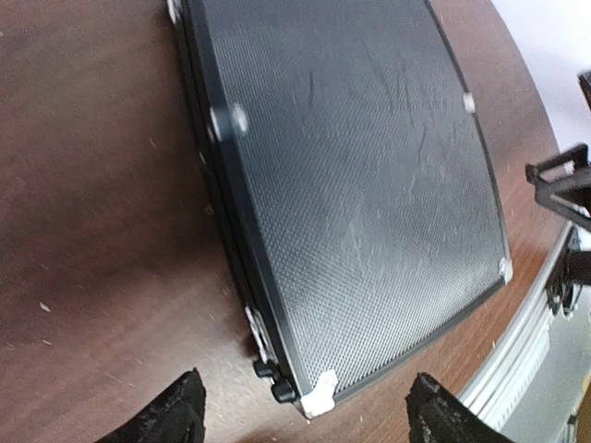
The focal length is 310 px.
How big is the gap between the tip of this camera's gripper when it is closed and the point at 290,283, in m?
0.055

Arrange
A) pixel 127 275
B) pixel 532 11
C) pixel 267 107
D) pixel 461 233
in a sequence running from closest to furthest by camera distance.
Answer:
pixel 267 107 → pixel 127 275 → pixel 461 233 → pixel 532 11

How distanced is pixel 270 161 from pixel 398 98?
9.7 centimetres

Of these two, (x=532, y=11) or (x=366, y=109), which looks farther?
(x=532, y=11)

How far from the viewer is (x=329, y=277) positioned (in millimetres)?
147

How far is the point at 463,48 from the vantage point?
324 millimetres

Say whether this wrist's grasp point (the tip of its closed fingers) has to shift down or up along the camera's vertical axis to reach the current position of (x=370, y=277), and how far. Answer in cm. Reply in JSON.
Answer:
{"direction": "up", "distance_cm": 2.9}

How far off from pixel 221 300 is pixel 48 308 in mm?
112

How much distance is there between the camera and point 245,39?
0.137 metres

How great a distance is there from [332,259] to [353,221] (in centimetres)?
2.3

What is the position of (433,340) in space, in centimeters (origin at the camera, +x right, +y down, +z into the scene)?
(8.2, 6.9, 17.6)

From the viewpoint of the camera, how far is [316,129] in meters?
0.150

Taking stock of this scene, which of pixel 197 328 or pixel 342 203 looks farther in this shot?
pixel 197 328

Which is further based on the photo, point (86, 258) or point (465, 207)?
point (465, 207)

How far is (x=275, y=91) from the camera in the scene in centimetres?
14.2

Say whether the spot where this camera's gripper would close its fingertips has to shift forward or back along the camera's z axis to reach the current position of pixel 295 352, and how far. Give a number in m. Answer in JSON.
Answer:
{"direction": "forward", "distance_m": 0.044}

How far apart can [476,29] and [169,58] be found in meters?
0.436

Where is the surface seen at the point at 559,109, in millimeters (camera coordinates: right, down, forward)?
(493, -234, 427)

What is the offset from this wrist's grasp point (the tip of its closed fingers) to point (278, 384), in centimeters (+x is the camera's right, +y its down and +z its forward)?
(-1.4, 2.5, 5.1)

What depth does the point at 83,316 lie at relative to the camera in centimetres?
14.8

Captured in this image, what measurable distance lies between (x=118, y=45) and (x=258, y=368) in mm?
239

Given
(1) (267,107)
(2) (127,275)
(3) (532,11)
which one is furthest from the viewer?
(3) (532,11)

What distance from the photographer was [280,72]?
143mm

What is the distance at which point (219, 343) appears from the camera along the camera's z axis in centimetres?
18.3

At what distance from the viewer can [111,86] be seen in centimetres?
16.0

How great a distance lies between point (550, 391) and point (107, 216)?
0.701 metres

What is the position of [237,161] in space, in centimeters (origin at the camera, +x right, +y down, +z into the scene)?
(-2.9, -3.1, 13.2)
